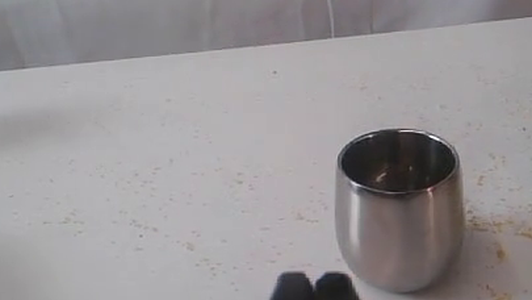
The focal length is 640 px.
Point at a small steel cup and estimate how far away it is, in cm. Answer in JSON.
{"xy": [398, 205], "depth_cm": 33.3}
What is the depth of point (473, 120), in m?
0.537
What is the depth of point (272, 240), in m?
0.419
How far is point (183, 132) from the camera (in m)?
0.562
